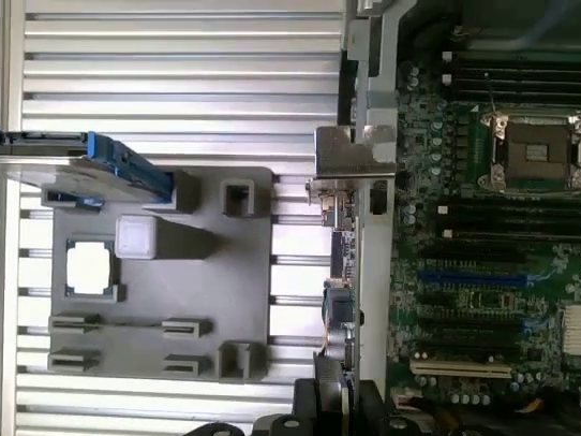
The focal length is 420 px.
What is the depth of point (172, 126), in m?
0.418
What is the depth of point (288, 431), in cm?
10.5
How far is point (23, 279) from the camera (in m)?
0.427
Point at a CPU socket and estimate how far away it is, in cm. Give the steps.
Location: (544, 150)
Opposite edges: (540, 113), (540, 189)
Size in pixels = 189 - 113 = 76 px
True size: about 6.8 cm
Distance = focal length * true size / size in pixels = 420 * 6.8 / 76 = 37.6 cm
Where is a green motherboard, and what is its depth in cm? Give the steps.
Location: (520, 287)
Opposite edges: (517, 55), (517, 395)
Size in pixels = 395 - 55 = 340 px
True size: about 30.4 cm
Distance = focal length * true size / size in pixels = 420 * 30.4 / 340 = 37.6 cm
